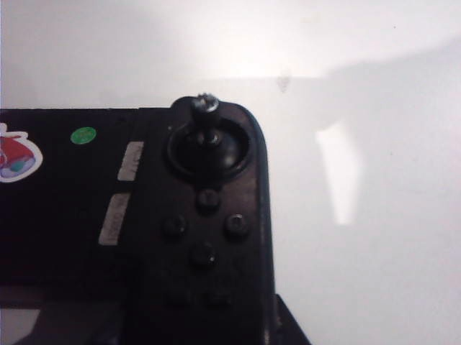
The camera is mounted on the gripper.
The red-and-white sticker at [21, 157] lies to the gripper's left.
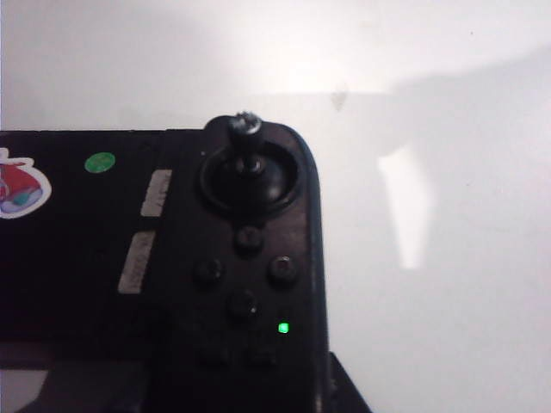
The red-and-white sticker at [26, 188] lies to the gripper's left.
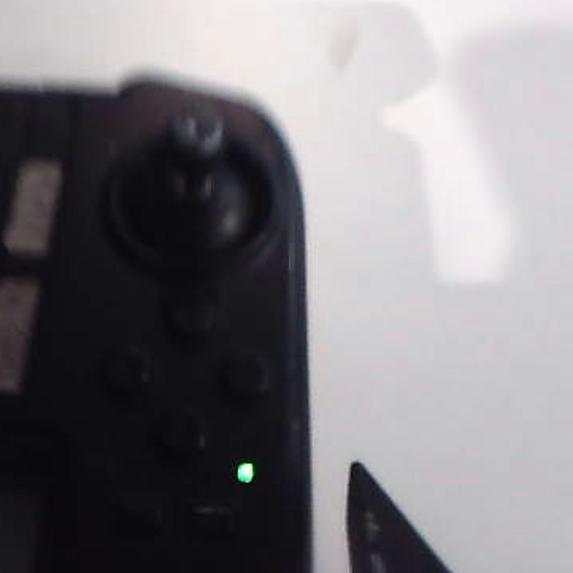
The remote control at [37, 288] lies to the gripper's left.
